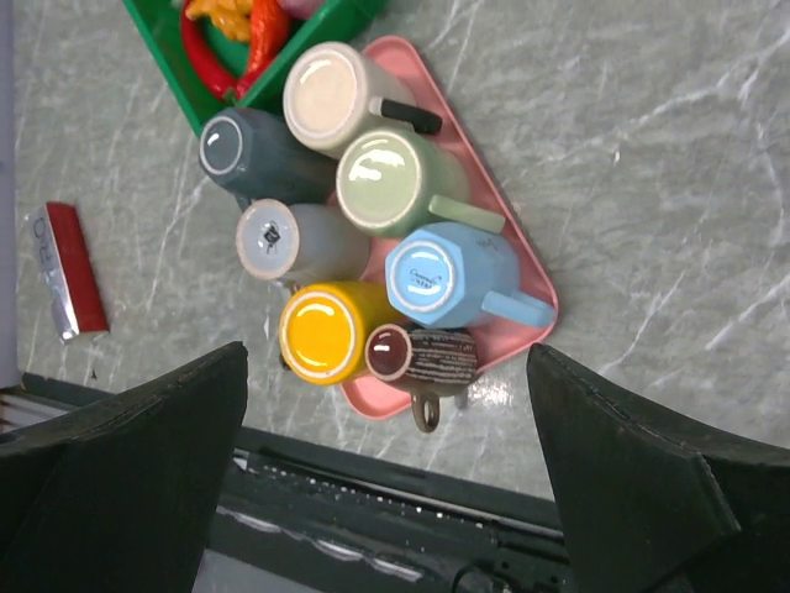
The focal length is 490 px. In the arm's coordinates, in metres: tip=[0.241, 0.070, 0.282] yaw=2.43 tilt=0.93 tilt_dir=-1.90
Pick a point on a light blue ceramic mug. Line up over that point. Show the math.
Light blue ceramic mug: at (453, 277)
Going straight down, the gripper lands at: (538, 311)
Error right in the picture ≈ -0.042 m
Error up in the picture ≈ 0.024 m
Picture right, in the arm's axes = (cos(yaw), sin(yaw)) = (cos(2.43), sin(2.43)) = (-0.757, 0.653)
Picture up, in the arm's axes = (-sin(yaw), cos(yaw)) = (-0.653, -0.757)
Move = error right * picture right + error up * picture up = -0.042 * (-0.757, 0.653) + 0.024 * (-0.653, -0.757) = (0.016, -0.046) m
Goal = tip + move = (0.241, 0.070) + (0.016, -0.046) = (0.257, 0.024) m
Distance to move = sqrt(0.016^2 + (-0.046)^2) = 0.049 m
Lined up before moving (within 0.02 m)? 0.049 >= 0.02, so no
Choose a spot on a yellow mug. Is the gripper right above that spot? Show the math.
Yellow mug: at (330, 318)
Going straight down, the gripper lands at: (538, 311)
Error right in the picture ≈ -0.155 m
Error up in the picture ≈ -0.008 m
Picture right, in the arm's axes = (cos(yaw), sin(yaw)) = (cos(2.43), sin(2.43)) = (-0.757, 0.653)
Picture up, in the arm's axes = (-sin(yaw), cos(yaw)) = (-0.653, -0.757)
Move = error right * picture right + error up * picture up = -0.155 * (-0.757, 0.653) + (-0.008) * (-0.653, -0.757) = (0.123, -0.095) m
Goal = tip + move = (0.241, 0.070) + (0.123, -0.095) = (0.364, -0.025) m
Distance to move = sqrt(0.123^2 + (-0.095)^2) = 0.155 m
Lined up (within 0.02 m)? 0.155 >= 0.02, so no
